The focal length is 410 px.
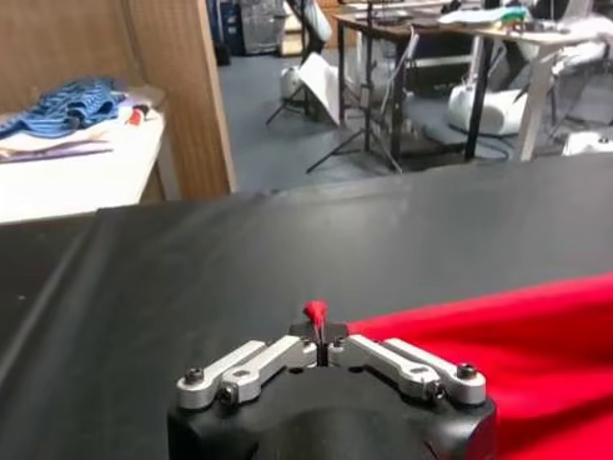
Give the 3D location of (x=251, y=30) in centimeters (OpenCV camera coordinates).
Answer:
(-75.9, -273.9, 563.3)

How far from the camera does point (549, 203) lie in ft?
1.62

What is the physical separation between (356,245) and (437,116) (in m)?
3.06

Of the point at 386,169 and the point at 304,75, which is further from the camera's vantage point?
the point at 304,75

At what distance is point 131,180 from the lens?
2.112 feet

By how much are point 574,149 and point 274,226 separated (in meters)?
2.01

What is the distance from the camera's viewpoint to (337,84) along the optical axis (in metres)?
3.35

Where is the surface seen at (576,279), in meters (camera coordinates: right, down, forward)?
(0.250, 0.046, 0.380)

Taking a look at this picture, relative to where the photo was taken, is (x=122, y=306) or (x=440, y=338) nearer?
(x=440, y=338)

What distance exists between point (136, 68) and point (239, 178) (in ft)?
4.34

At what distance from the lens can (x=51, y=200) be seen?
23.01 inches

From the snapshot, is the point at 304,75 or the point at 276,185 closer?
the point at 276,185

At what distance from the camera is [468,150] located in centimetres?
246.9

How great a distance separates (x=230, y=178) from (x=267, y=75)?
4.06 meters

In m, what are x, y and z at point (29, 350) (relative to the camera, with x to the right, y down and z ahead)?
(-0.232, 0.101, 0.337)

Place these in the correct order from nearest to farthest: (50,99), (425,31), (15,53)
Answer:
(50,99), (15,53), (425,31)

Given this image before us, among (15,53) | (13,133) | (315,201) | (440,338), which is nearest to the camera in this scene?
(440,338)

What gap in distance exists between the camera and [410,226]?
1.530 feet

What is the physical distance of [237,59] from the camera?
5.65 meters

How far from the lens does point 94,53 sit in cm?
114.6

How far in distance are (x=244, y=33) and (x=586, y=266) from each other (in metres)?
6.08

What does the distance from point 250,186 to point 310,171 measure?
37.8 centimetres

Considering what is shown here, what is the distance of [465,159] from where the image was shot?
2505mm
